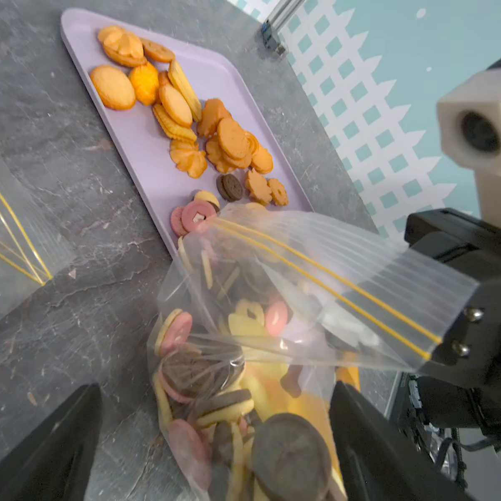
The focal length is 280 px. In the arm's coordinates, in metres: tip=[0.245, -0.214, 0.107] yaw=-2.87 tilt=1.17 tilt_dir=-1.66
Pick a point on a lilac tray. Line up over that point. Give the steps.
Lilac tray: pixel (166, 188)
Spot straight below the gripper: (104, 414)
Offset right in the picture ≈ 0.019 m
Offset up in the picture ≈ 0.167 m
Picture right, in the arm's axes = (cos(yaw), sin(yaw)) = (cos(-2.87), sin(-2.87)) = (-0.963, -0.268)
Picture up, in the arm's axes = (-sin(yaw), cos(yaw)) = (0.268, -0.963)
Move = offset right × picture right + offset up × picture up = 0.019 × (-0.963, -0.268) + 0.167 × (0.268, -0.963) = (0.026, -0.166) m
Target = tip + move = (0.245, -0.214) + (0.026, -0.166) = (0.271, -0.380) m
Distance to move = √(0.026² + (-0.166)²) = 0.168 m
Lined up before moving (within 0.02 m)? 0.168 ≥ 0.02, so no
